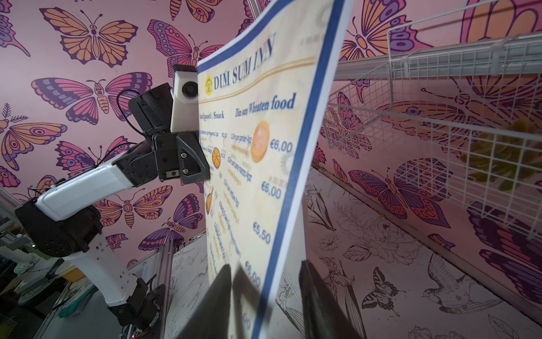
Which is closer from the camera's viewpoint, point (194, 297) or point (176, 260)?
point (194, 297)

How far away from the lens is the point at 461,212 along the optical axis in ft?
1.24

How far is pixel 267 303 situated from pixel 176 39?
31.27 inches

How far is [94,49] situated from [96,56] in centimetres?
1.8

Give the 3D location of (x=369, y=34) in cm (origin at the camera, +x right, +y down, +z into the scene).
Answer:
(20.4, -24.3, 37.7)

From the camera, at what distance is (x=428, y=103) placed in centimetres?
33.9

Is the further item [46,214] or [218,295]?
[46,214]

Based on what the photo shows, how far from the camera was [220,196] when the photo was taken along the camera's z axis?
0.521 ft

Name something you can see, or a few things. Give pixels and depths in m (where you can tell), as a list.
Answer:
- narrow rack (440, 117): 0.333 m
- yellow-green plant (504, 158)

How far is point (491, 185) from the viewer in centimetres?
31.2

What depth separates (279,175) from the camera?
0.259 ft

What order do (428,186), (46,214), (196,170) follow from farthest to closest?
1. (428,186)
2. (46,214)
3. (196,170)

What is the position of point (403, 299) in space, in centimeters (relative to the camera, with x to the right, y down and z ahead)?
(29.0, 26.1, 40.2)

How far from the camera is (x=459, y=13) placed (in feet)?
0.82

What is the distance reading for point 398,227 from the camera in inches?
20.87

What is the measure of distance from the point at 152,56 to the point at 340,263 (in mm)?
841

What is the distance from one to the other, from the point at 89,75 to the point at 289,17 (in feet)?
2.66

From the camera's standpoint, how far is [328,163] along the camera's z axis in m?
0.80
